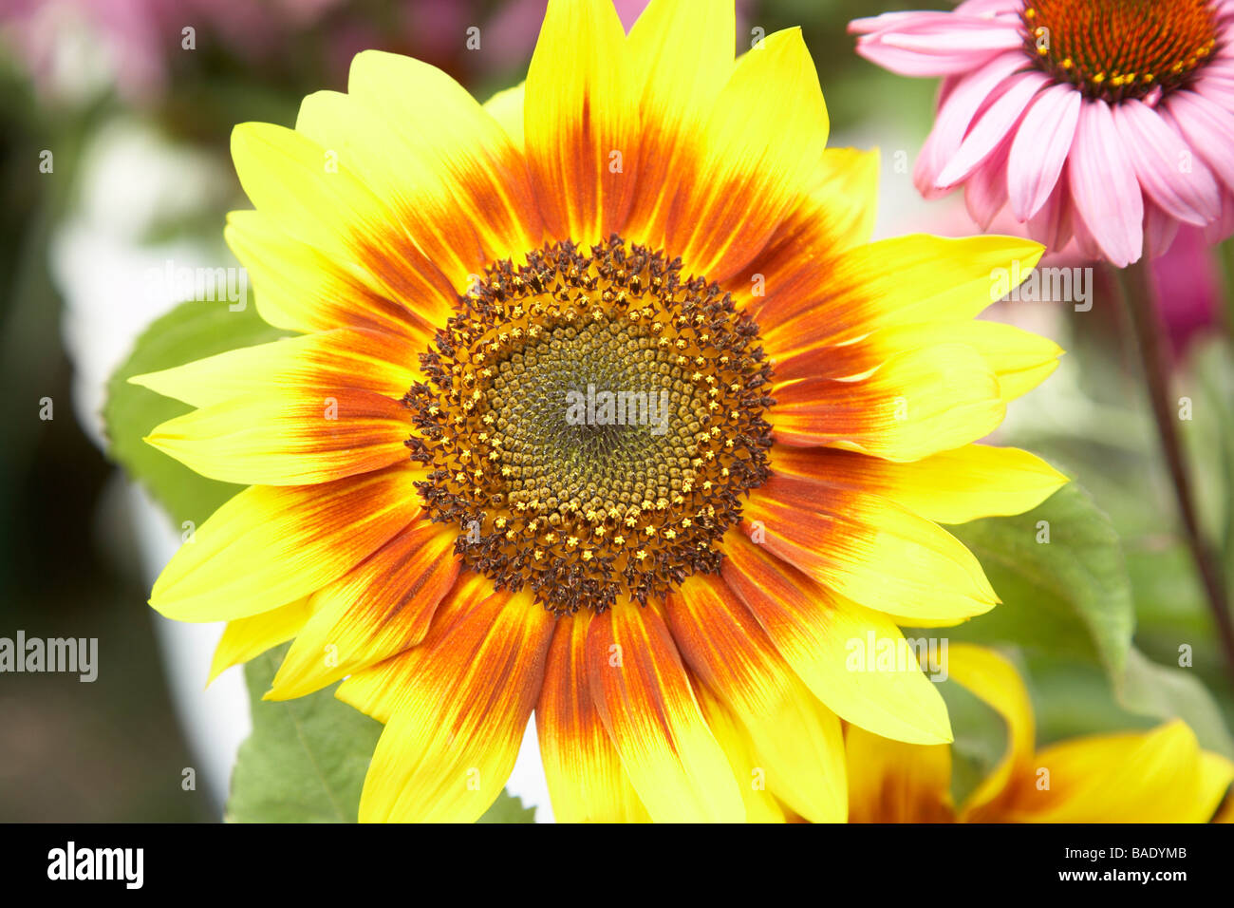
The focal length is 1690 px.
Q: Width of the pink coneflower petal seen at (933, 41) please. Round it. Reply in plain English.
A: The width of the pink coneflower petal seen at (933, 41) is 1 centimeter.
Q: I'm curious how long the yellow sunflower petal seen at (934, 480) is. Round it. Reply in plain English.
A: The object referred to as the yellow sunflower petal seen at (934, 480) is roughly 5 centimeters long.
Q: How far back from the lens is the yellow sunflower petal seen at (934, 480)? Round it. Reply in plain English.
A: Relative to the camera, the yellow sunflower petal seen at (934, 480) sits at a depth of 28 centimeters.
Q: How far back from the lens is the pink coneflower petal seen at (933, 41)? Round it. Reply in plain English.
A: Measured from the camera, the pink coneflower petal seen at (933, 41) is 29 centimeters away.
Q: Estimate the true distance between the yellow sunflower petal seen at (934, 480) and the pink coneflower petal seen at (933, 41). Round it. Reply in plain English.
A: The real-world distance between the yellow sunflower petal seen at (934, 480) and the pink coneflower petal seen at (933, 41) is approximately 7 centimeters.
